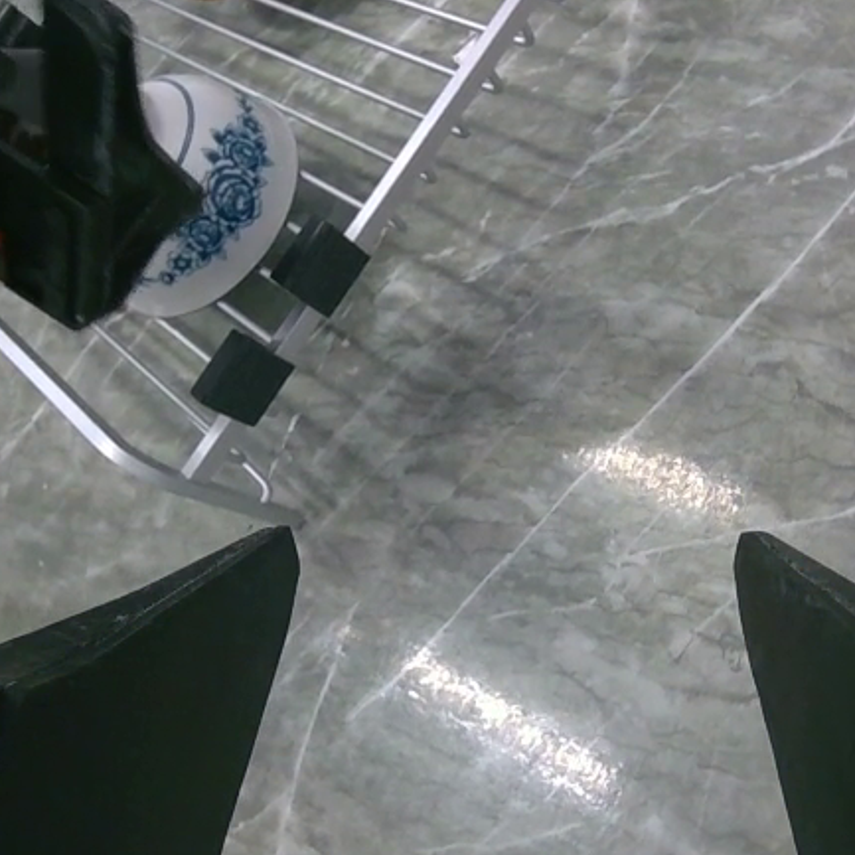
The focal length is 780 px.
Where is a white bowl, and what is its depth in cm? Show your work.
Position in the image: (228, 139)
Edge pixels: (209, 305), (222, 84)
Apparent size = √((222 − 209)² + (305 − 84)²) = 221 px
True size ≈ 9.7 cm
Distance = focal length × true size / apparent size = 780 × 9.7 / 221 = 34.2 cm
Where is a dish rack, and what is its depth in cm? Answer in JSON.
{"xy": [328, 249], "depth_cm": 29.5}
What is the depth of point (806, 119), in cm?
31.6
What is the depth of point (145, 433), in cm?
41.6
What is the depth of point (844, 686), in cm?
9.6
